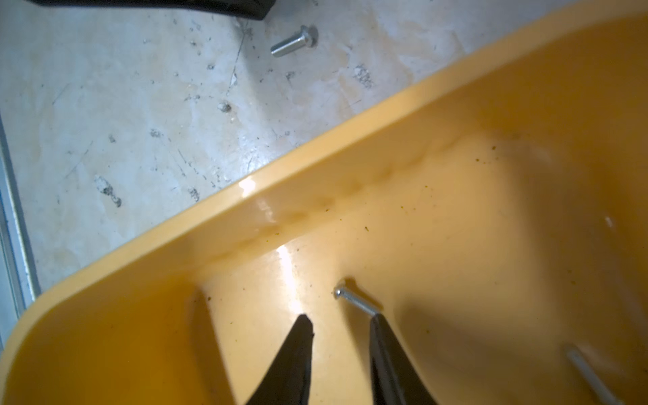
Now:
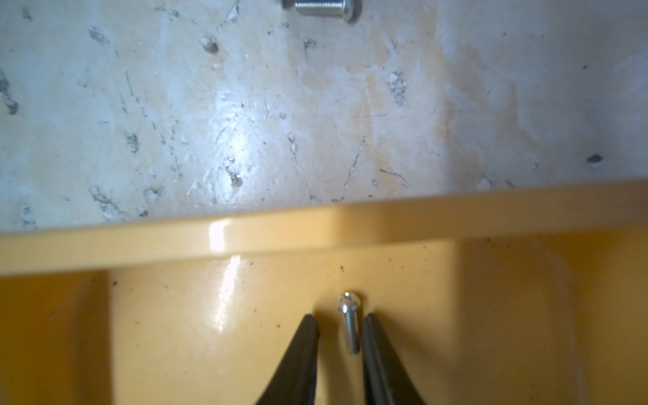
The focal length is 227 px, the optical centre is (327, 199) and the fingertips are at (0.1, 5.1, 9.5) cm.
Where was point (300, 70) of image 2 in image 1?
[289, 96]
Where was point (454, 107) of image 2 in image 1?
[412, 70]
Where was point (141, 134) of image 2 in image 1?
[198, 186]
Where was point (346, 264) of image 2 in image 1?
[368, 224]
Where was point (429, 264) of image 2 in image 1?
[435, 199]
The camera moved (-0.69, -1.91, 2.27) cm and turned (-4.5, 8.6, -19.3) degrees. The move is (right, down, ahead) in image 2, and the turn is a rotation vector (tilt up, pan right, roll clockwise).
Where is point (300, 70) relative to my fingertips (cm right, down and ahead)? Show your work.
In image 1: (289, 96)
Lens distortion: small
Corrected for the turn = (289, 96) rotated by (4.5, -8.6, 19.3) degrees = (294, 58)
Shift in y = 58 - 70 = -12 px
Pixels from centre = 58 - 199 = -141 px
Depth = (focal length × move down - pixels from centre × move ahead) / shift = (227 × (-1.91) - (-141) × 2.27) / (-12) = (-433.57 - (-320.07)) / (-12) = -113.5 / (-12) = 9.5 cm
Right of the camera ≈ -1.1 cm
Down from the camera ≈ -5.1 cm
Offset = (right, down, depth) - fingertips = (-1.1, -5.1, 9.5) - (0.1, 5.1, 9.5) = (-1.2, -10.2, 0.0) cm
Between the fingers? no
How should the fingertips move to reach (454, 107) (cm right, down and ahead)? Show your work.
In image 1: (412, 70)
Lens distortion: small, but non-square pixels can throw off triangulation
Estimated depth ≈ 9.1 cm
Right of the camera ≈ 5.1 cm
Down from the camera ≈ -3.4 cm
Offset = (right, down, depth) - fingertips = (5.1, -3.4, 9.1) - (0.1, 5.1, 9.5) = (5.0, -8.5, -0.4) cm
Between the fingers? no
